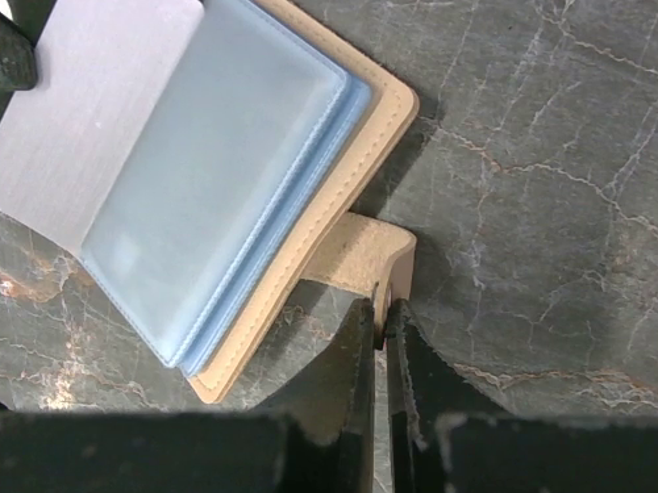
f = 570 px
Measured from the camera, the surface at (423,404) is 8.0 centimeters away.
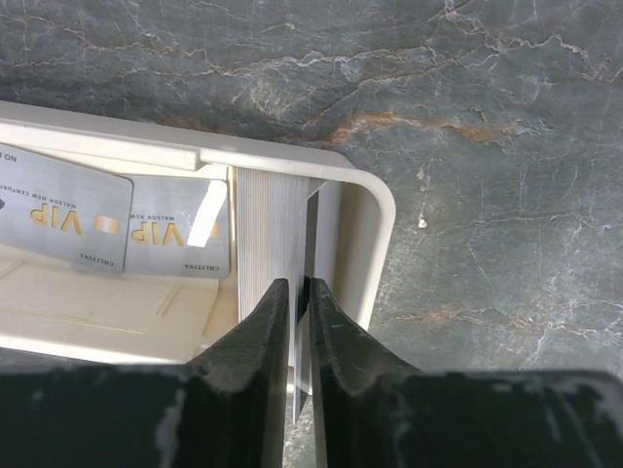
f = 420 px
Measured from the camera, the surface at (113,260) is 19.6 centimeters away.
